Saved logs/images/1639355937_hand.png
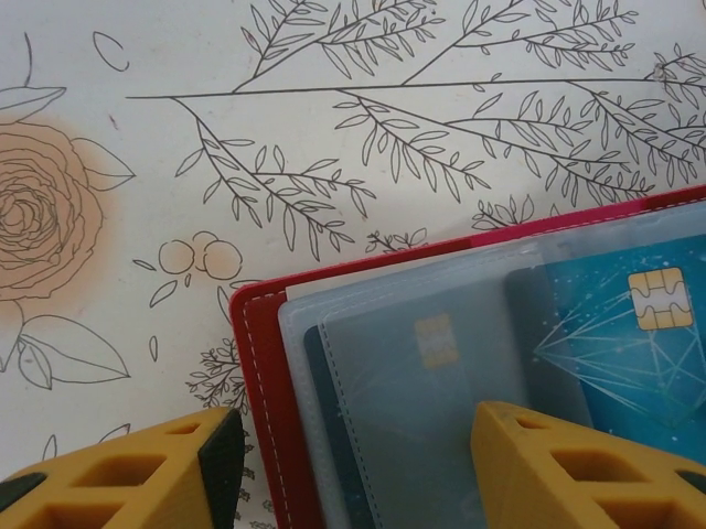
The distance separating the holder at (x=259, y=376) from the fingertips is 0.9 inches.
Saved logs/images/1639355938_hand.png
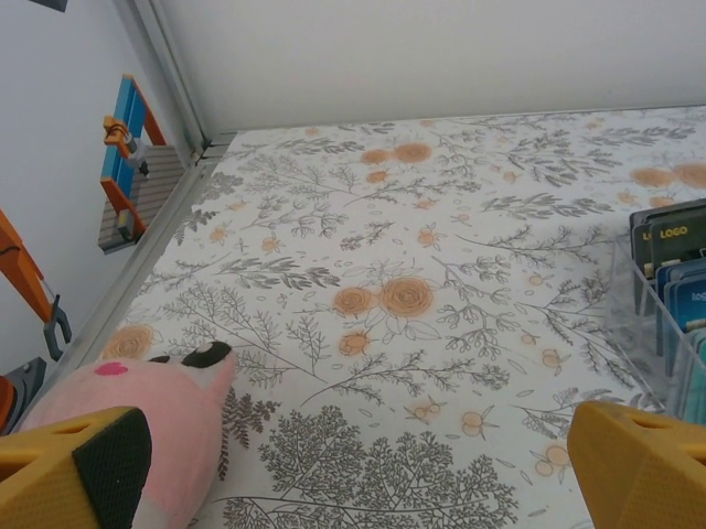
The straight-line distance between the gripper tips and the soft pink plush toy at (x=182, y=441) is 5.5 inches.
